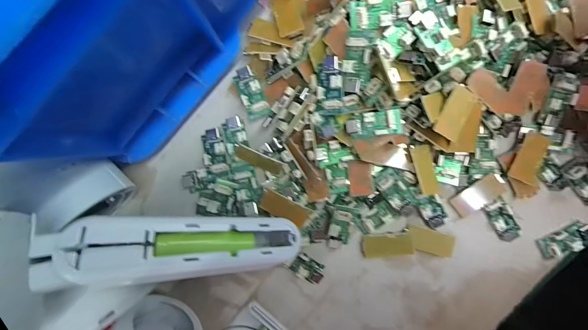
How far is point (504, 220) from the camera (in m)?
0.173
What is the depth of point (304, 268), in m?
0.174
